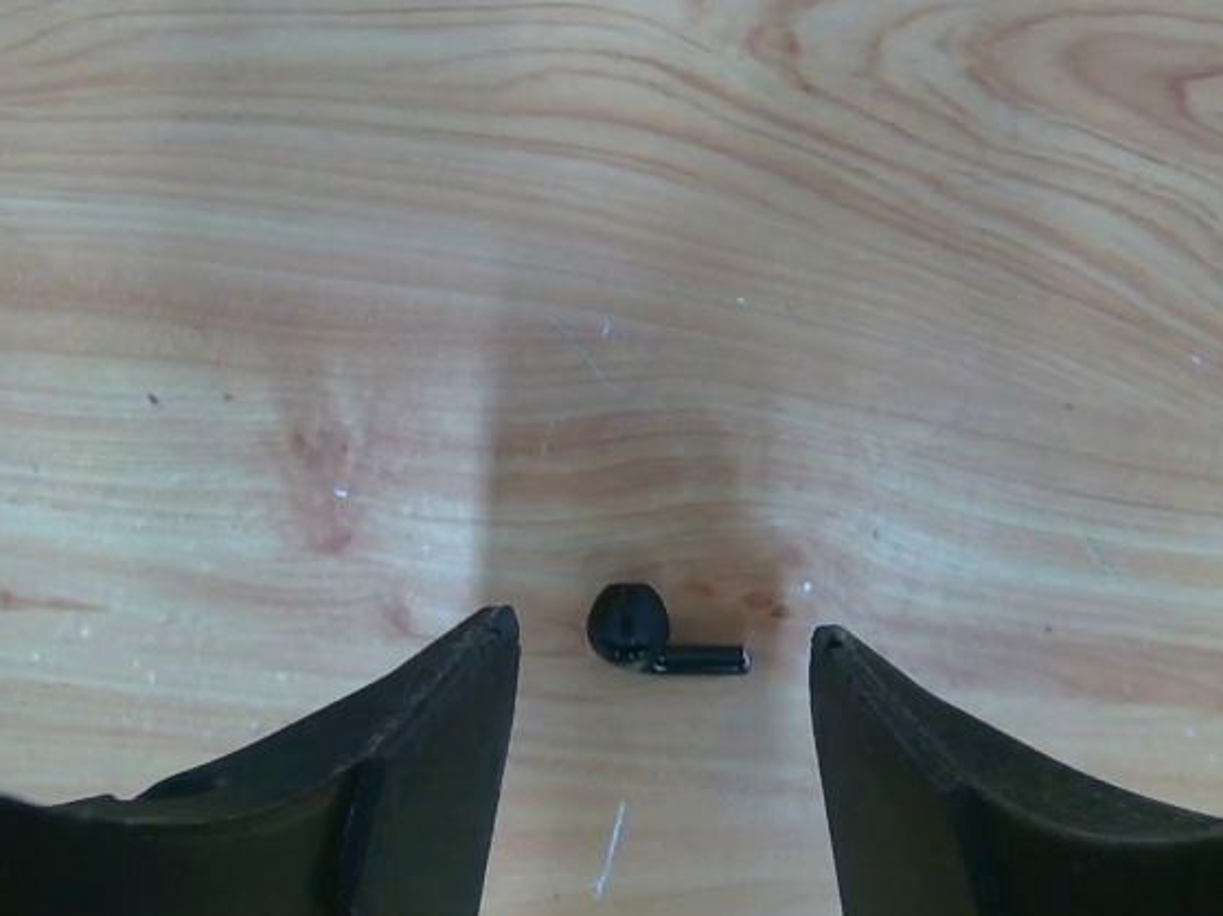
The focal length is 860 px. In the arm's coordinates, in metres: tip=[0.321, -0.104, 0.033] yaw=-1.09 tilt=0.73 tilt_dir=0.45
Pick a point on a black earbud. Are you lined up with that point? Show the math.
Black earbud: pixel (652, 627)
Where the gripper would land if lowered vertically: (657, 617)
Offset right in the picture ≈ -0.001 m
Offset up in the picture ≈ -0.002 m
Picture right, in the arm's axes = (cos(yaw), sin(yaw)) = (cos(-1.09), sin(-1.09)) = (0.462, -0.887)
Picture up, in the arm's axes = (-sin(yaw), cos(yaw)) = (0.887, 0.462)
Move = offset right × picture right + offset up × picture up = -0.001 × (0.462, -0.887) + (-0.002) × (0.887, 0.462) = (-0.002, 0.000) m
Goal = tip + move = (0.321, -0.104) + (-0.002, 0.000) = (0.319, -0.104) m
Distance to move = √((-0.002)² + 0.000²) = 0.002 m
Lined up (within 0.02 m)? 0.002 < 0.02, so yes
